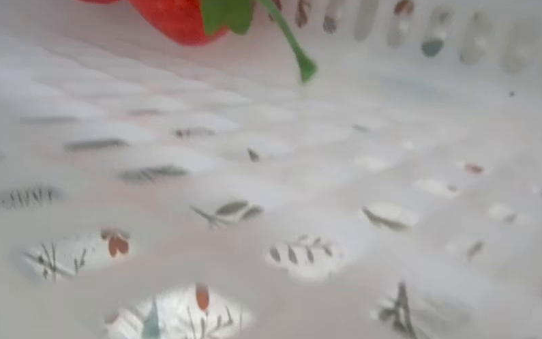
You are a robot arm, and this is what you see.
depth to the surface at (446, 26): 9.9 cm
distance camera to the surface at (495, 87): 9.1 cm
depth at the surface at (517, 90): 8.9 cm
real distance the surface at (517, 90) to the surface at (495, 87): 0.4 cm
